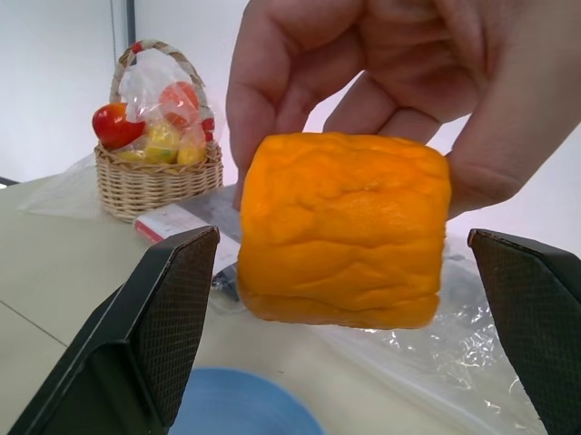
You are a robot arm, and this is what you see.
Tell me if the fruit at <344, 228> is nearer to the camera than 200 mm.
yes
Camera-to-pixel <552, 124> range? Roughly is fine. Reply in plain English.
It's about 87 mm away.
